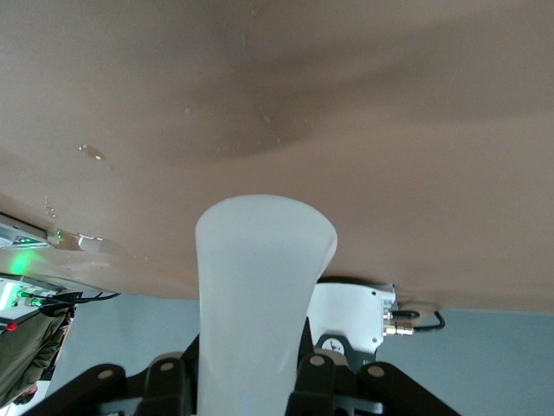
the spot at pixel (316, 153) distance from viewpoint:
27 cm
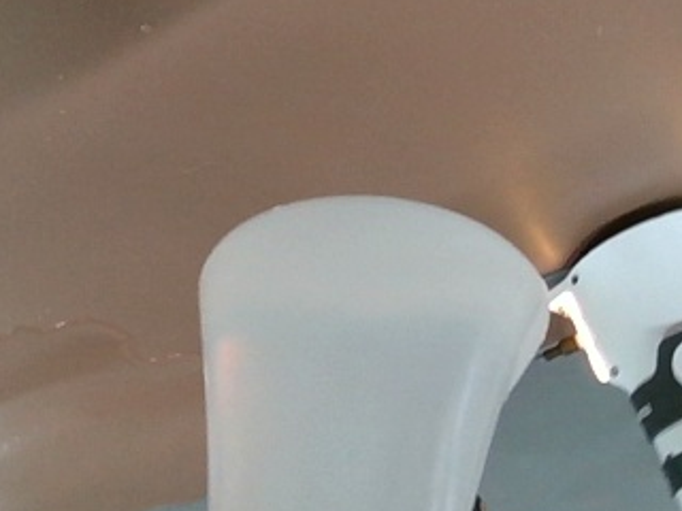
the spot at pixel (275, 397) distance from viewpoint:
13 cm
